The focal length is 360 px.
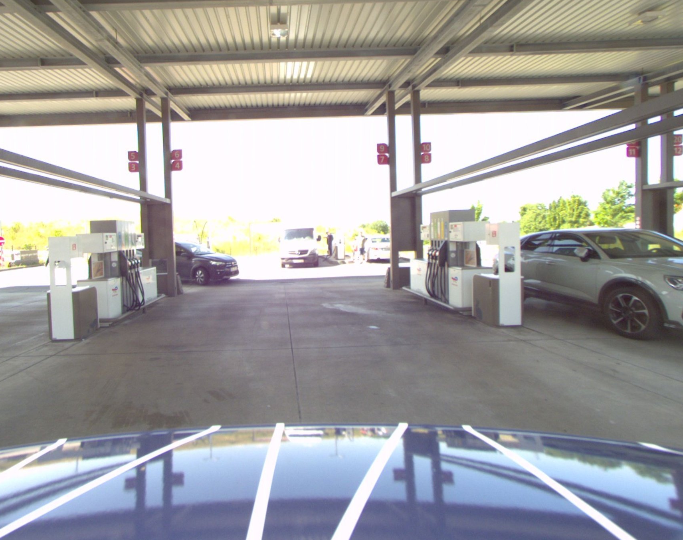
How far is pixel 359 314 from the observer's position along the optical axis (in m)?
7.95

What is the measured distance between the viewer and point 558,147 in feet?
14.2

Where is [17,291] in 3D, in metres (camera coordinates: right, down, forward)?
(-11.79, 0.84, 11.47)

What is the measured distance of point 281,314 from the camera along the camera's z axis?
8.02 m

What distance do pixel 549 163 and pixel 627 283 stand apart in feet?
6.35

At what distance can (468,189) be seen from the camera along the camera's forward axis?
7.71 meters

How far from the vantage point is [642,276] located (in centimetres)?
562

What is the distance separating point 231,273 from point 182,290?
70.0 inches

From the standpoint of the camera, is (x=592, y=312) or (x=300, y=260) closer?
(x=592, y=312)

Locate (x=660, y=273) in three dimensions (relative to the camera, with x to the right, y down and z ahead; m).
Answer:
(4.06, 0.01, 5.58)

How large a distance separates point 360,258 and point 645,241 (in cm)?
1384

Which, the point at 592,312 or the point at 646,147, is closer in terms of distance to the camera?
the point at 646,147

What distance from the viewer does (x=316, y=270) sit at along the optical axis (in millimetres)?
17831

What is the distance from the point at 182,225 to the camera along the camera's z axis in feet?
168

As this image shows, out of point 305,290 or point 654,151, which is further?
point 305,290

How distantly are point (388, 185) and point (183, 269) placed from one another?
24.3 ft

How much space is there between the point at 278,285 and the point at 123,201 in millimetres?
6881

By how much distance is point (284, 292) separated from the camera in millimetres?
11260

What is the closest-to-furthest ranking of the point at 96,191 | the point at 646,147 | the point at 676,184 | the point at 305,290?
the point at 646,147 < the point at 96,191 < the point at 305,290 < the point at 676,184

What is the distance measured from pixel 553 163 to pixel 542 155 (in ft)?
3.13

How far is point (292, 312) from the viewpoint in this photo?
26.9ft

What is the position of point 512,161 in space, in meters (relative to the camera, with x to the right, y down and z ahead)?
(2.14, -1.43, 5.06)

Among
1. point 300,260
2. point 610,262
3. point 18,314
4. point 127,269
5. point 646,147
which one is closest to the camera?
point 646,147
